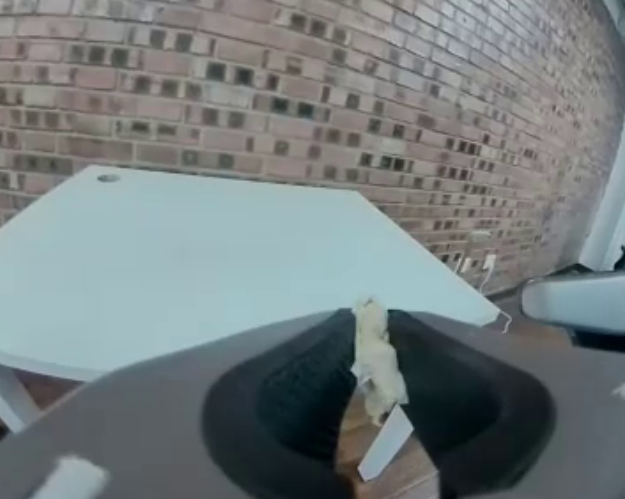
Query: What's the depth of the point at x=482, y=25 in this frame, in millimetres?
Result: 640
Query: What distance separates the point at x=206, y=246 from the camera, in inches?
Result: 17.6
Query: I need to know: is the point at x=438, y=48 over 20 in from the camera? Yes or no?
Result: yes
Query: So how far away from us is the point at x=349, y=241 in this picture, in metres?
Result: 0.541
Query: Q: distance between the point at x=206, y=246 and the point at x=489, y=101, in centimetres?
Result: 114.2
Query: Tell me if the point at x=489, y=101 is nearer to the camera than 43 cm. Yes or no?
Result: no
